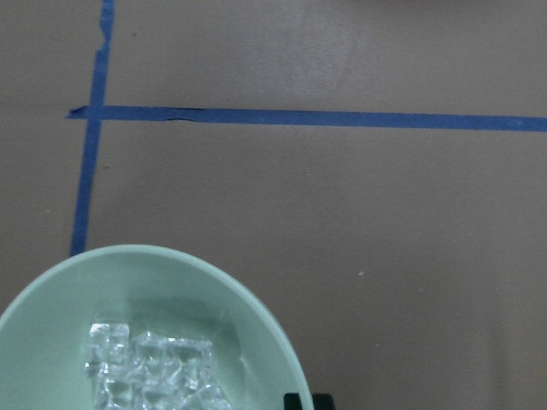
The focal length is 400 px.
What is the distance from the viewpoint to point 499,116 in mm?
263

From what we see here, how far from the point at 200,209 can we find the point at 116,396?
0.114 m

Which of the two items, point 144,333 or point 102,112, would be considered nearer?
point 144,333

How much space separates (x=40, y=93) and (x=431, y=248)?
279 mm

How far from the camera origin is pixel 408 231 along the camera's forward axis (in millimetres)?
253

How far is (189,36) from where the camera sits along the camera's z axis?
272mm

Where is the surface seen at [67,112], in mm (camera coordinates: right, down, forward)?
(-139, -62, 266)

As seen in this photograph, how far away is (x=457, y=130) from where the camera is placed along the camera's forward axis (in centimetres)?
26.2

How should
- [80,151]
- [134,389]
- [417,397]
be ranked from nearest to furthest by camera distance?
[134,389]
[417,397]
[80,151]

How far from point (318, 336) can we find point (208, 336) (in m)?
0.073

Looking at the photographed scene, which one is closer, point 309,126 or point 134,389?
point 134,389

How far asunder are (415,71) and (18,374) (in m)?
0.285

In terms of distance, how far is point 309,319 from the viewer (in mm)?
244

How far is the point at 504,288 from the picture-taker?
0.814 feet

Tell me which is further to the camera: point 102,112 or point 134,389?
point 102,112

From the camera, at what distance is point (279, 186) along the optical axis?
0.257 metres

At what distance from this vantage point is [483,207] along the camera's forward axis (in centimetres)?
25.5

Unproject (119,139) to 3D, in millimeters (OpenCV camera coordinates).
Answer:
(-103, -43, 263)

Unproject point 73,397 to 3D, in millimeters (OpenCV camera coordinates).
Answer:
(-98, 94, 192)

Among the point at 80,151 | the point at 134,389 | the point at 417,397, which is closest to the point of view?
the point at 134,389

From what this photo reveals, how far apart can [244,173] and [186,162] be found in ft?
0.126

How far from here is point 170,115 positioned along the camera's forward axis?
26.4 centimetres

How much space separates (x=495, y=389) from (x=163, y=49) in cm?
30.5
